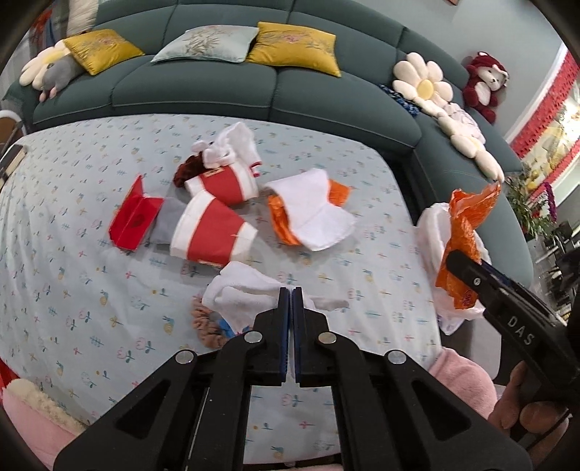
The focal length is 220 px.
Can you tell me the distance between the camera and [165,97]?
24.77 inches

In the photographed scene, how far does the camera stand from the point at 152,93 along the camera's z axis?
23.80 inches

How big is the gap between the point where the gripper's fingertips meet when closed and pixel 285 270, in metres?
0.15

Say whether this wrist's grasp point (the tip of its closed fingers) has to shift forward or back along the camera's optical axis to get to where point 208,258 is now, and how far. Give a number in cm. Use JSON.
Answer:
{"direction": "forward", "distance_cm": 10.2}

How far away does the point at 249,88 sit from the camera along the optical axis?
0.69m

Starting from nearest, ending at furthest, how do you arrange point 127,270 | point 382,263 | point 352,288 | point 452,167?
point 127,270 → point 352,288 → point 382,263 → point 452,167

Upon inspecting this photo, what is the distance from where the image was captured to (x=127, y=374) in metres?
0.16

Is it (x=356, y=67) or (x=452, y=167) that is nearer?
(x=452, y=167)

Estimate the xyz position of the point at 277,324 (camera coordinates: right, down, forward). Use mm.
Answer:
(-6, 39, 92)

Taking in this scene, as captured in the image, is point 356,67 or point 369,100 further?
point 356,67

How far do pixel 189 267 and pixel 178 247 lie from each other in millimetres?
40

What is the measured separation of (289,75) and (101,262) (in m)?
0.91

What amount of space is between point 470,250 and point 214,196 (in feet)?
0.95

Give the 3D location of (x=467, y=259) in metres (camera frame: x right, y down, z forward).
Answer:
(0.132, 0.018, 0.128)

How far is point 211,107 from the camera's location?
704 mm

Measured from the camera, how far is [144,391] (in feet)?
0.15

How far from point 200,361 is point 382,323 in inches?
10.71

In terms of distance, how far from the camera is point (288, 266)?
0.29 m

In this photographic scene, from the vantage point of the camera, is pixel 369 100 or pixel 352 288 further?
pixel 369 100

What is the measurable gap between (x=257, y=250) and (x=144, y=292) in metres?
0.16

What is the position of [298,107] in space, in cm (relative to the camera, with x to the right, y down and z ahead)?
(2.7, -48.3, 74.0)

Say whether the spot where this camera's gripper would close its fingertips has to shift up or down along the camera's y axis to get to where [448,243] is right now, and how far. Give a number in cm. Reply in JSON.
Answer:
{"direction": "up", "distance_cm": 2.8}

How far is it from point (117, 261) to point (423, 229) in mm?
500

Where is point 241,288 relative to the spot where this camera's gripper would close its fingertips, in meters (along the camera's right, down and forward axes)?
(-0.031, -0.001, 0.007)

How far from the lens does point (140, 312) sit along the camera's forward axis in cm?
20.6

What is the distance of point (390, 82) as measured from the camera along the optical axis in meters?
1.05

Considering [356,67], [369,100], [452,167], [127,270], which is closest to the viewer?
[127,270]
